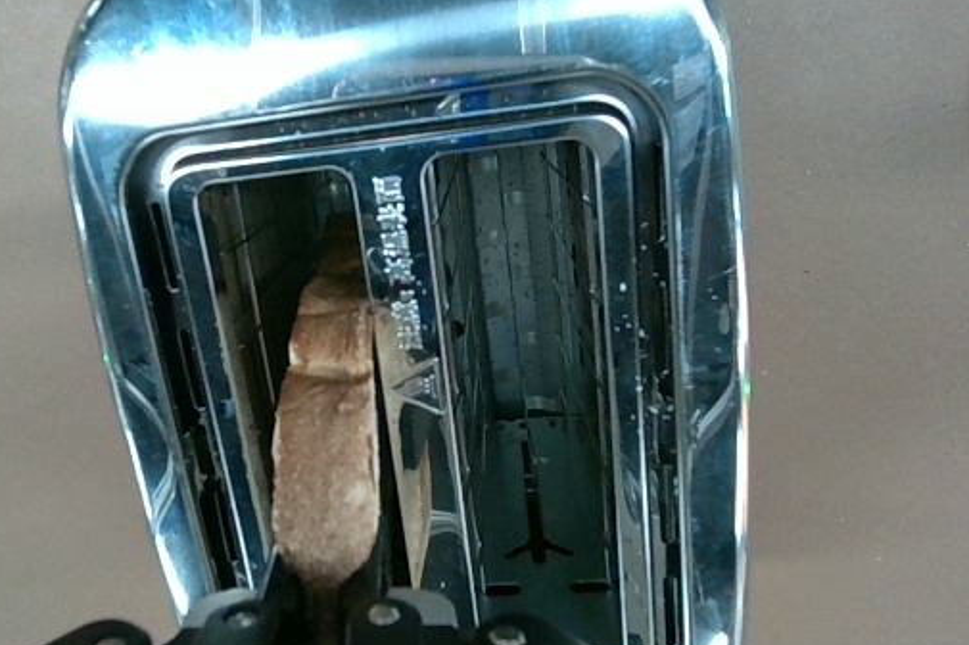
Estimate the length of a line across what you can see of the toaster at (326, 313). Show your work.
Real span: about 15.1 cm
Edge pixels: (98, 327), (744, 290)
Apparent span = sqrt((744 - 98)^2 + (327 - 290)^2) = 647 px
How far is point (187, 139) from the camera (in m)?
0.165
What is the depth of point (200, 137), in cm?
16.4
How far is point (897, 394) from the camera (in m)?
0.346
